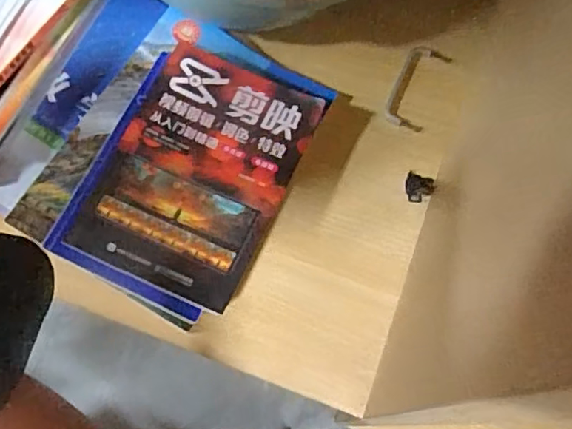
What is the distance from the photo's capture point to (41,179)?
22.22 inches

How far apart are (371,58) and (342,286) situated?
0.862 ft

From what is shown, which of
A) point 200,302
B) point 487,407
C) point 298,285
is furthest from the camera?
point 487,407

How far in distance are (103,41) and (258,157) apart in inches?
9.09

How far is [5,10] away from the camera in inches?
21.86

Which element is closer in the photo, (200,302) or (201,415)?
(200,302)

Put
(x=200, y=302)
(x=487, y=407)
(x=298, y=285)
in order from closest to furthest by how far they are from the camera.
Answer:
(x=200, y=302) < (x=298, y=285) < (x=487, y=407)

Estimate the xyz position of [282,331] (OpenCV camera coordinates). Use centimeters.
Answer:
(-0.4, 11.4, 55.5)

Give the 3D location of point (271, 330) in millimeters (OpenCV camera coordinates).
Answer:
(-14, 114, 555)

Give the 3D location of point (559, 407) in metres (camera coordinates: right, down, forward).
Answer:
(0.560, 0.395, 1.163)

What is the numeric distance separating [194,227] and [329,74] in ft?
0.801

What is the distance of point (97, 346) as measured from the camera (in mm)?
1274

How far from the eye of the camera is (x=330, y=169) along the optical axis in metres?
0.613

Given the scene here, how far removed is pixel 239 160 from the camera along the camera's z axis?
1.848 feet

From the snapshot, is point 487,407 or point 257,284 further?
point 487,407

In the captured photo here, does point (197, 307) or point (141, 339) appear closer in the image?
point (197, 307)

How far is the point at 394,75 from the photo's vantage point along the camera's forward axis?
627mm

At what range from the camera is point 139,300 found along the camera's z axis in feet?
1.787

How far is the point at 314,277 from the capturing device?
574 mm

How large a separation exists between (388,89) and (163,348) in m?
0.881

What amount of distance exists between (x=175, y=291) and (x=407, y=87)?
333mm

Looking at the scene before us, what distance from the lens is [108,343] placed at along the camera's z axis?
50.36 inches

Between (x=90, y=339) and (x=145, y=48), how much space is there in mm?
853
